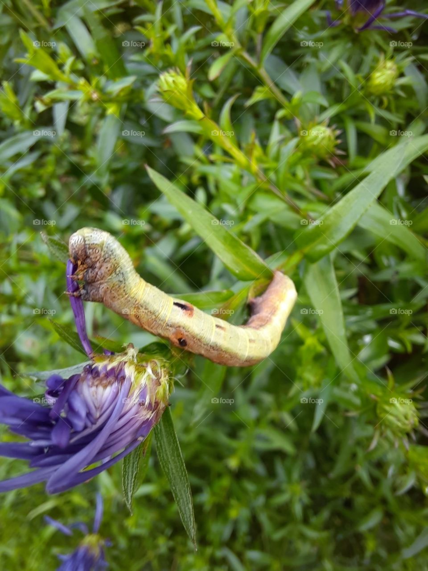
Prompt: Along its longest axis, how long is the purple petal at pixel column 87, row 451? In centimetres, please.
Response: Probably 1.5 centimetres.

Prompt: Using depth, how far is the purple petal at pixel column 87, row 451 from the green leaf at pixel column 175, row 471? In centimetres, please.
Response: Roughly 1.6 centimetres.

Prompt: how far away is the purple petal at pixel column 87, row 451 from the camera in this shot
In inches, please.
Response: I'd say 2.3 inches.

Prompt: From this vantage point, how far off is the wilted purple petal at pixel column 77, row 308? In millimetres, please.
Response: The depth is 66 millimetres.

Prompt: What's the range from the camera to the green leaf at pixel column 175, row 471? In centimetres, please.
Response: 6.9 centimetres, roughly.

